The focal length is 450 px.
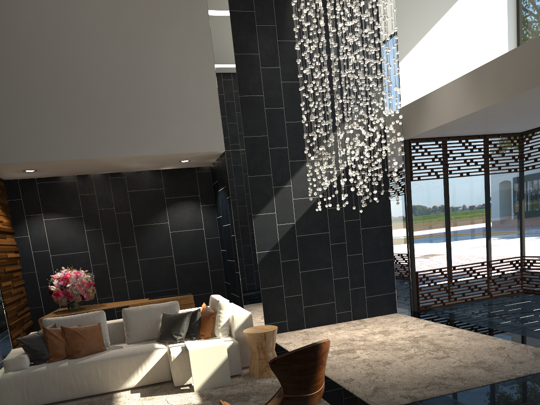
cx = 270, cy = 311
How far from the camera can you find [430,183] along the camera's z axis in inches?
298

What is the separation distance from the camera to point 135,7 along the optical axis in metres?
5.97

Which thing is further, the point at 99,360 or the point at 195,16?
the point at 195,16

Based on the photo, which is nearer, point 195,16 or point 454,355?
point 454,355

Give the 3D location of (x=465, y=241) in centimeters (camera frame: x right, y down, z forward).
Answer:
(340, -122, 791)

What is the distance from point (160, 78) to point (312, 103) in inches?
82.4

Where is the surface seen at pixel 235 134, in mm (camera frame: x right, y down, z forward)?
(-498, -2550, 6551)

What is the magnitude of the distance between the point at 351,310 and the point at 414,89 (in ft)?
12.0

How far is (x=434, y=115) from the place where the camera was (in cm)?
652

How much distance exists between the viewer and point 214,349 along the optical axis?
4.81 m

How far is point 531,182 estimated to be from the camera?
7.86m

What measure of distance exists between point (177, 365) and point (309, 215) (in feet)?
11.0

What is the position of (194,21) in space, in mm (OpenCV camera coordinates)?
(-1031, -3949, 6194)

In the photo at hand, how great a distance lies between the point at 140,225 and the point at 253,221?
2.07m

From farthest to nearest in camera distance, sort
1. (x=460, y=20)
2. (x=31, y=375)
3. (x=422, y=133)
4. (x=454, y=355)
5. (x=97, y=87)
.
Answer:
(x=460, y=20) → (x=422, y=133) → (x=97, y=87) → (x=454, y=355) → (x=31, y=375)

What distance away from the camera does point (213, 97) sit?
6396 millimetres

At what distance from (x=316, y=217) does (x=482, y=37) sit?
13.6 feet

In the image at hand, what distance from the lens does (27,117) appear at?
578 centimetres

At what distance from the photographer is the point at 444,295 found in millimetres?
7929

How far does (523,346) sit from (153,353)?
418 centimetres

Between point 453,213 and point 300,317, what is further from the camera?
point 453,213

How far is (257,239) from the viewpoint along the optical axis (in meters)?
6.84

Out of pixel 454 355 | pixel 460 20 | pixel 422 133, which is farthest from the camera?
pixel 460 20
